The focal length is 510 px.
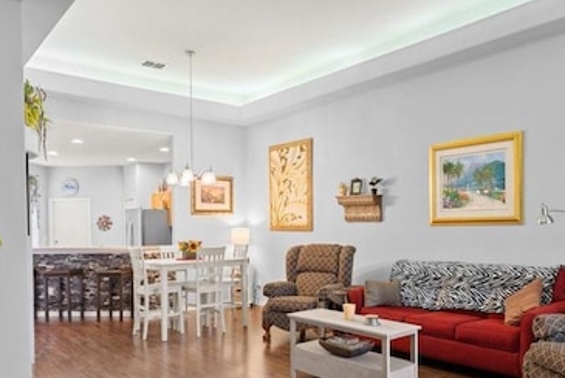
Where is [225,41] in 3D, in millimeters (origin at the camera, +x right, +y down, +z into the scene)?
(-613, -1599, 5730)

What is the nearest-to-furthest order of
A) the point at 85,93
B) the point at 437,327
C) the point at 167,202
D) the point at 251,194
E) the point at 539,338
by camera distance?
the point at 539,338 → the point at 437,327 → the point at 85,93 → the point at 251,194 → the point at 167,202

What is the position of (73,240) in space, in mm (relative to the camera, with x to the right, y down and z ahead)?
(-4924, 1256, 12336)

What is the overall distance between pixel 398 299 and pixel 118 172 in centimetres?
908

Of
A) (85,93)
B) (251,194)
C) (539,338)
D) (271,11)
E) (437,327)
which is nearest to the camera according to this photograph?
(539,338)

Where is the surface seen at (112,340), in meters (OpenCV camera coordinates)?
(-1.83, 1.64, 5.53)

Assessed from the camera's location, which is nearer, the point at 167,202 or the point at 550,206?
the point at 550,206

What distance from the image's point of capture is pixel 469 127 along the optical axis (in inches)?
201

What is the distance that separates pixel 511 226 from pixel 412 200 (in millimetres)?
1232

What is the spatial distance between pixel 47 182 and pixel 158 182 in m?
2.86

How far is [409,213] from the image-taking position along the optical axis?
5.71m

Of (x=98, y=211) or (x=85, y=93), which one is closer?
(x=85, y=93)

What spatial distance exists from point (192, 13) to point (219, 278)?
2.84 m

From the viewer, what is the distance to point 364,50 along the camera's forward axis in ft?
19.8

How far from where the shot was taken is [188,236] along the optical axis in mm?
7712

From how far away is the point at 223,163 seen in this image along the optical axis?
8098 mm

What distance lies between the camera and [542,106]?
4510 mm

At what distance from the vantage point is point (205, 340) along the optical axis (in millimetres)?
5513

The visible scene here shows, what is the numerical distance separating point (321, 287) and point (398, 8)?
3.04 meters

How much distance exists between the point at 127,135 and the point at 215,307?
3.39 m

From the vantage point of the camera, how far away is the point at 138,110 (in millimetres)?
7279

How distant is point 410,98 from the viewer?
18.8 feet

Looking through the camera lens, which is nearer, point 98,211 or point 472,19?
point 472,19
